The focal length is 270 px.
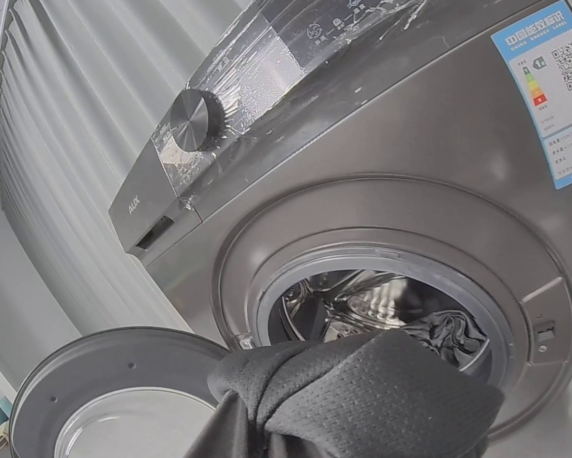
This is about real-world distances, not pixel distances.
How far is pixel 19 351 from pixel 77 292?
1.608m

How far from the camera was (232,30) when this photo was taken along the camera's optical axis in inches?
7.72

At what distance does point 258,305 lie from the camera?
333mm

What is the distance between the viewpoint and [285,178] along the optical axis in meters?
0.234

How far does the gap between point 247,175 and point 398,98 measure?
0.468 feet

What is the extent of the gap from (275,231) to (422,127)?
0.547ft

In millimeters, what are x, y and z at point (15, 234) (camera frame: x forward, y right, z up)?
(2716, -3849, -1)

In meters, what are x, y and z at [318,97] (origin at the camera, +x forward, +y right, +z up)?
(0.189, 0.026, 0.097)

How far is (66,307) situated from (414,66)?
13.354ft

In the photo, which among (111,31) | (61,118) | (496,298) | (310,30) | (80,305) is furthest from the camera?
(80,305)

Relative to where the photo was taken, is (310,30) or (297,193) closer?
(310,30)

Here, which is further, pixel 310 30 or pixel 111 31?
pixel 111 31

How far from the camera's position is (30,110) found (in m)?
1.272

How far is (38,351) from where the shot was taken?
239.2cm

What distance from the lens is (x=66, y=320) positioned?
2818mm

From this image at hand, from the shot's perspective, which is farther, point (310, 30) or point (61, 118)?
point (61, 118)

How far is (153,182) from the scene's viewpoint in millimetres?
308

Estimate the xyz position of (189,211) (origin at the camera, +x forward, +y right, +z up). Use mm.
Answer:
(303, -112, 22)

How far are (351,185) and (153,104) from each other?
93.0cm

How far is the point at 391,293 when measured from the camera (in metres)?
0.619

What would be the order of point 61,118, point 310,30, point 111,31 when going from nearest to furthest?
point 310,30 < point 111,31 < point 61,118

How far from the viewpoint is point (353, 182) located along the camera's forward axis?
0.714 ft

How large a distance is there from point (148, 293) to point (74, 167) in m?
0.871
